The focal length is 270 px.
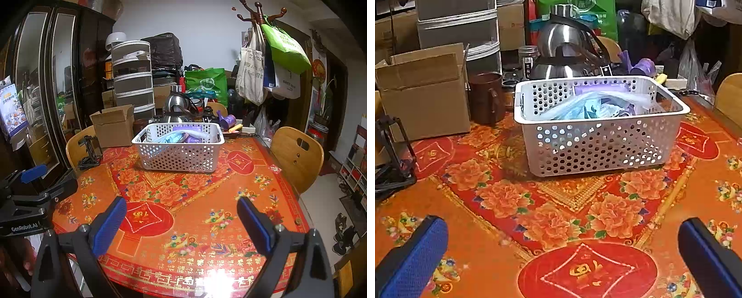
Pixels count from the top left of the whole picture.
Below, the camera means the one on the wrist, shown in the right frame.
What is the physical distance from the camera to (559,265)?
33.7 cm

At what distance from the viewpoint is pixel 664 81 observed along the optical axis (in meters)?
0.854

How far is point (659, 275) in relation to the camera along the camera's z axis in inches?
12.27

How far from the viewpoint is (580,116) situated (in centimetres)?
45.6

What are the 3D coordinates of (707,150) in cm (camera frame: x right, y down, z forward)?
(33.7, 0.6, 55.1)

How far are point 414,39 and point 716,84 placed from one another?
52.95 inches

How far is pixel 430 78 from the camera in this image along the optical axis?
0.539 m

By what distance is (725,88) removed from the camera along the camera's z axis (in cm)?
83.8

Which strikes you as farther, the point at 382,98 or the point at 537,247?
the point at 382,98

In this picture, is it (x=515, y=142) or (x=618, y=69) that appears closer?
(x=515, y=142)

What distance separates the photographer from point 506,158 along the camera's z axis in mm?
550

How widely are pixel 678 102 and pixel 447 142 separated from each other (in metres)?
0.510

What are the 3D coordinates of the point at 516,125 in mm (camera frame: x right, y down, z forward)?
(-105, -59, 670)

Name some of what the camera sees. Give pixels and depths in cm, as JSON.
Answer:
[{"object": "white perforated basket", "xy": [597, 143], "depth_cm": 44.3}, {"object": "steel kettle", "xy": [566, 45], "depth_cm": 58.7}, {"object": "brown mug", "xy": [486, 98], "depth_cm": 63.6}, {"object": "cardboard box", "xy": [424, 94], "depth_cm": 55.4}, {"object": "black phone stand", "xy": [393, 154], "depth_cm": 42.6}]

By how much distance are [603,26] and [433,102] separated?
92.9 centimetres

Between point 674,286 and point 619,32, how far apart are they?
1.244m

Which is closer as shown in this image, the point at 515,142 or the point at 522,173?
the point at 522,173

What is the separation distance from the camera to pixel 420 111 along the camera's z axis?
1.885 ft
